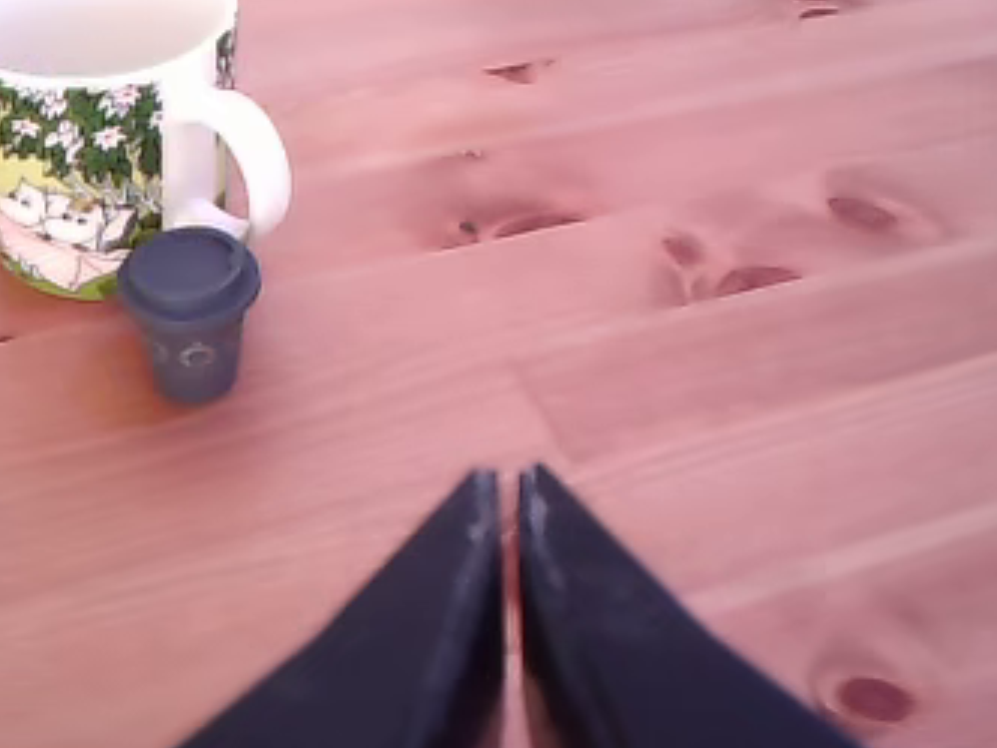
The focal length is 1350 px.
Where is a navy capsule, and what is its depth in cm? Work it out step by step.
Position in the image: (196, 310)
Edge pixels: (169, 228), (230, 385)
Apparent size = sqrt((230 - 169)^2 + (385 - 228)^2) = 168 px
Physical size: about 4.2 cm
Distance = focal length * physical size / apparent size = 1350 * 4.2 / 168 = 33.8 cm
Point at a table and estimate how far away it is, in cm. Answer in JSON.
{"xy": [920, 349], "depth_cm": 37.6}
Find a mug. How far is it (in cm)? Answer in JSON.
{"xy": [82, 109], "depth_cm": 31.7}
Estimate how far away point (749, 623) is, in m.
0.308
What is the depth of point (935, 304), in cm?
39.0
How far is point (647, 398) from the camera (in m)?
0.355
